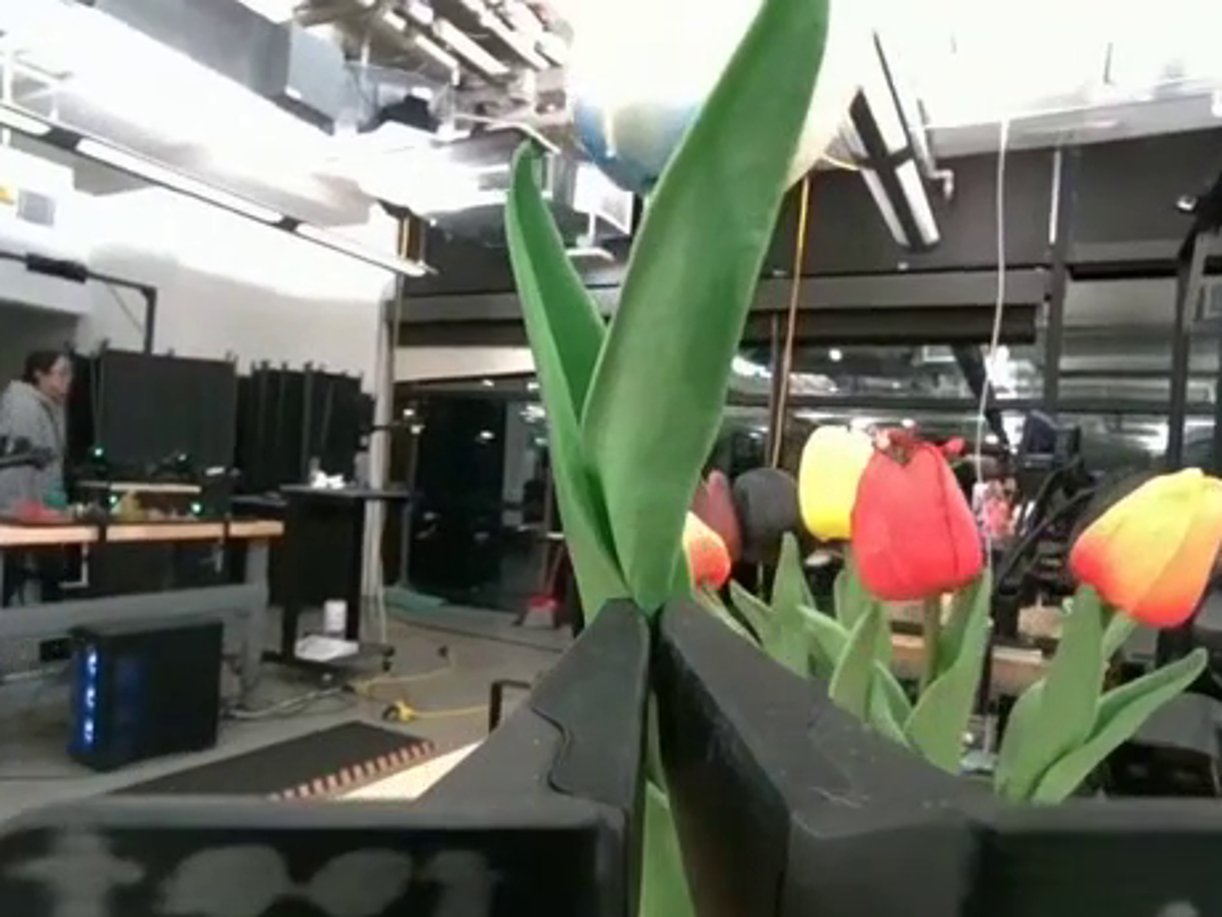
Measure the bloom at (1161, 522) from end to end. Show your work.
Real size: about 4.5 cm
Edge pixels: (1119, 608), (1189, 467)
Size in pixels = sqrt((1189 - 1119)^2 + (608 - 467)^2) = 157 px
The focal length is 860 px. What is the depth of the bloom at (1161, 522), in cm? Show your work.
Distance = focal length * real size / size in pixels = 860 * 4.5 / 157 = 24.6 cm
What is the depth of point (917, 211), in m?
3.65
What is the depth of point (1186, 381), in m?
2.49
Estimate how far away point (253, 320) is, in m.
4.90
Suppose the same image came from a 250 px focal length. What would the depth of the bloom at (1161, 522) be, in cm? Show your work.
Distance = focal length * real size / size in pixels = 250 * 4.5 / 157 = 7.2 cm
